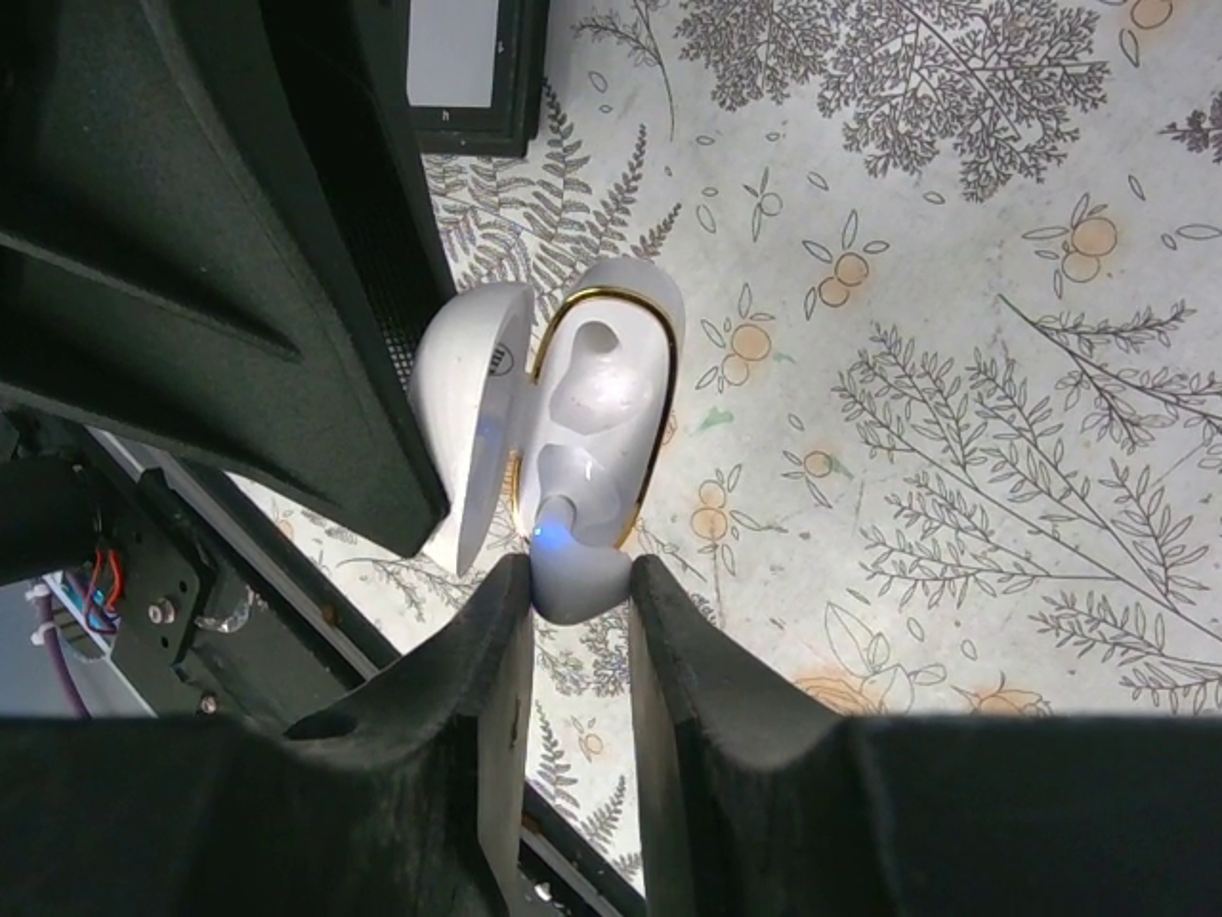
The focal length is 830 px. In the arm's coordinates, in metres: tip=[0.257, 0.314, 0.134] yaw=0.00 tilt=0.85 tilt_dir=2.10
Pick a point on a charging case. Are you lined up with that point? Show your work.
Charging case: at (552, 421)
Going straight down, the gripper lands at: (581, 569)
Gap right in the picture ≈ 0.000 m
Gap up in the picture ≈ 0.027 m
Picture right, in the arm's axes = (cos(yaw), sin(yaw)) = (cos(0.00), sin(0.00)) = (1.000, 0.000)
Picture up, in the arm's axes = (-sin(yaw), cos(yaw)) = (0.000, 1.000)
Move = gap right × picture right + gap up × picture up = 0.000 × (1.000, 0.000) + 0.027 × (0.000, 1.000) = (0.000, 0.027) m
Goal = tip + move = (0.257, 0.314) + (0.000, 0.027) = (0.257, 0.341) m
Distance to move = √(0.000² + 0.027²) = 0.027 m
Lined up (within 0.02 m)? 0.027 ≥ 0.02, so no
